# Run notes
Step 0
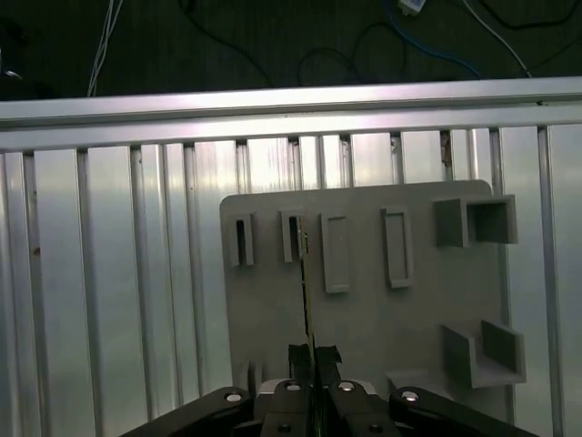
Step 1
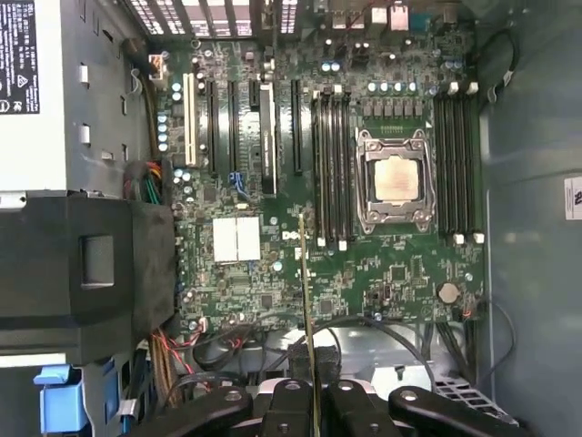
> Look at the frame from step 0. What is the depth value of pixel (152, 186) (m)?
0.273 m.
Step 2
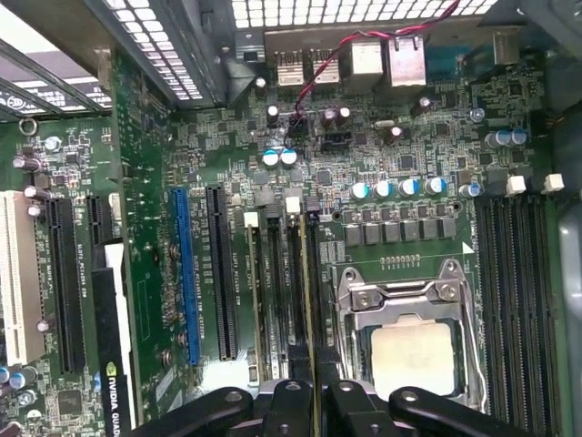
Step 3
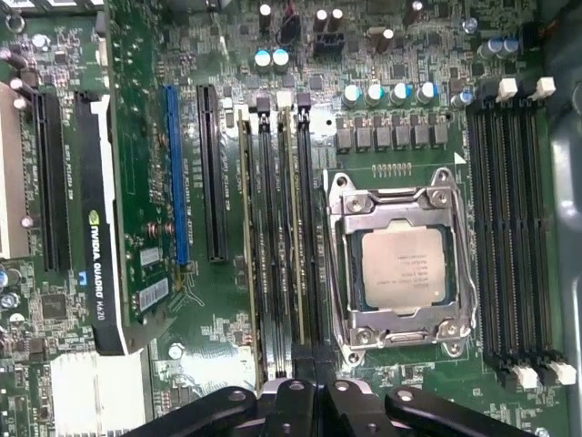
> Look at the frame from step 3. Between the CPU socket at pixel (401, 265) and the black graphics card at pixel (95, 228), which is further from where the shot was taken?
The CPU socket.
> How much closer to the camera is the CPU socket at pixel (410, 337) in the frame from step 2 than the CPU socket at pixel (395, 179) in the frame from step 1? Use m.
0.164 m.
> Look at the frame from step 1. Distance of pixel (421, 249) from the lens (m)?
0.362 m.
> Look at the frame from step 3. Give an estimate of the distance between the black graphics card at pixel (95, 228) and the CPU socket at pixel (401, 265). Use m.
0.142 m.
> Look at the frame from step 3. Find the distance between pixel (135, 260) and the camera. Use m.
0.126 m.
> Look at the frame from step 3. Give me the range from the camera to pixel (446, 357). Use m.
0.195 m.
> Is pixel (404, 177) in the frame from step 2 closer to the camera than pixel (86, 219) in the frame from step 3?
No.
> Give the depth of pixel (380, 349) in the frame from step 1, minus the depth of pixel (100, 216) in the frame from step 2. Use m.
0.181 m.
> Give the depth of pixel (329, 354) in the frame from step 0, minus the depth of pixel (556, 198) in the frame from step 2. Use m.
-0.048 m.
